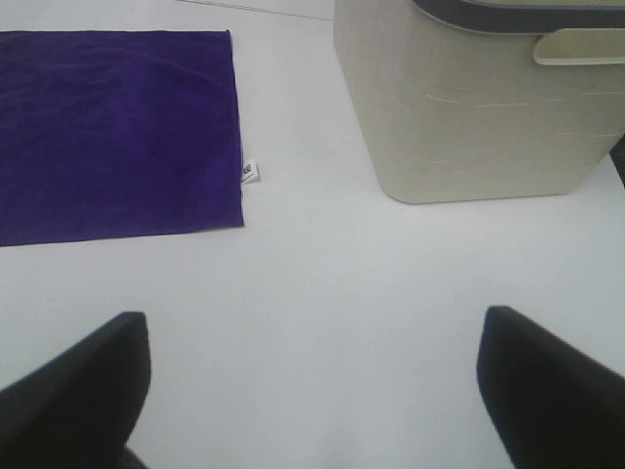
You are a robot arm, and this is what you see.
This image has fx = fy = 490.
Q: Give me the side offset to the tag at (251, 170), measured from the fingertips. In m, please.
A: The TCP must translate sideways to align with the tag at (251, 170), by 0.052 meters to the left.
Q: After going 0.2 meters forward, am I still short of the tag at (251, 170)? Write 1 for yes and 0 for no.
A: 1
